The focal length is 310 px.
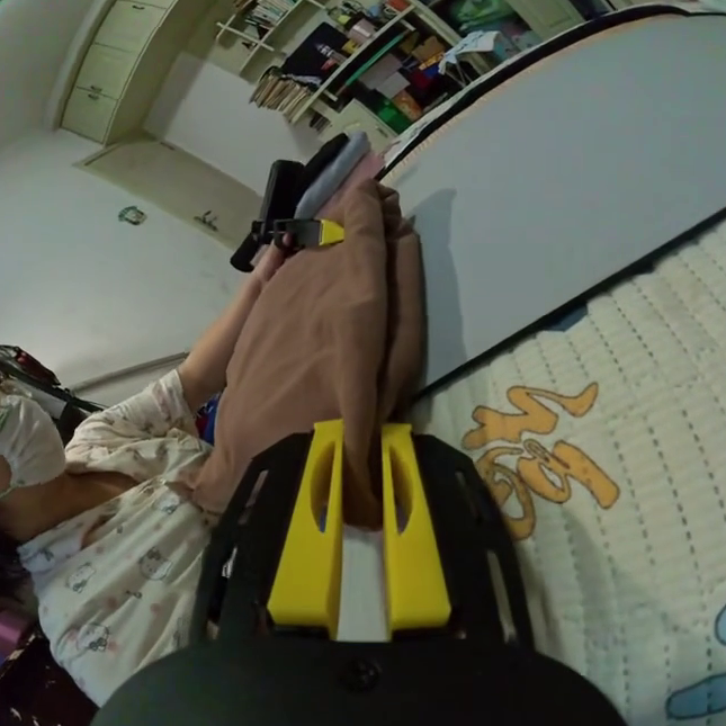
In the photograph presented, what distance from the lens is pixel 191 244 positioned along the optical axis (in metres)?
2.86

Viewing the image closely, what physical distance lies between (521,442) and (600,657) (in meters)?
0.12

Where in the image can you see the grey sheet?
[612,153]

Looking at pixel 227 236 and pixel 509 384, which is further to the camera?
pixel 227 236

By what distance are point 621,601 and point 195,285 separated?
3204mm

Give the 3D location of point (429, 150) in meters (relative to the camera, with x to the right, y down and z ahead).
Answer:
(0.138, -0.461, 0.601)

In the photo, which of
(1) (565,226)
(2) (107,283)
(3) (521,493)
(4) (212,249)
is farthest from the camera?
(4) (212,249)

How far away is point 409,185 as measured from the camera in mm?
558

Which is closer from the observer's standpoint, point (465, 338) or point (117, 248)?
point (465, 338)

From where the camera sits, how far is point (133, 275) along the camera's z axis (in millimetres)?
2269

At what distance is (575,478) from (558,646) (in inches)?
3.33

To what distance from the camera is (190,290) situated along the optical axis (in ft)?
8.61

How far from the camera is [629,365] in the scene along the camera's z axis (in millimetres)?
138

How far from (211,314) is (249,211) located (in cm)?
185.4

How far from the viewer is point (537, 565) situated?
12.2 cm

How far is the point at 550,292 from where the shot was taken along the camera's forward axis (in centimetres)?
19.9

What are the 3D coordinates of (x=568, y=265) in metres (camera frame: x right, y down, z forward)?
(0.145, -0.076, 0.197)

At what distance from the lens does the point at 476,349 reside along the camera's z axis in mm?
226

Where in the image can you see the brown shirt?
(331, 333)

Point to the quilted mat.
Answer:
(725, 468)
